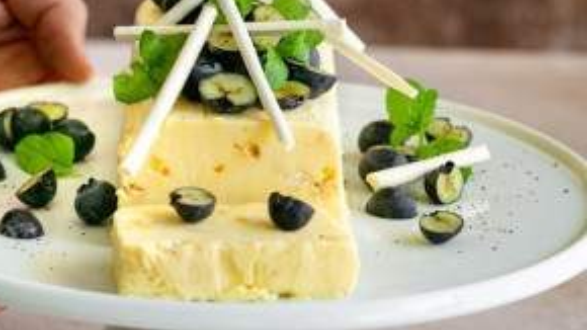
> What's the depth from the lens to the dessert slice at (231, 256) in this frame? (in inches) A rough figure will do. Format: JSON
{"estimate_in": 39}
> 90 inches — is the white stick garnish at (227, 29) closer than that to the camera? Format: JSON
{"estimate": true}
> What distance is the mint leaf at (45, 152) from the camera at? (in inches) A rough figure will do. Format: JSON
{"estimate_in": 45}
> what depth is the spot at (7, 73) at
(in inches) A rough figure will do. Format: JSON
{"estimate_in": 55}
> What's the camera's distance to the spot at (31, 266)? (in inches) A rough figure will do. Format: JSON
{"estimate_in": 41}
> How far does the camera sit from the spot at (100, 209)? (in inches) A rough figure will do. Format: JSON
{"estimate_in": 42}
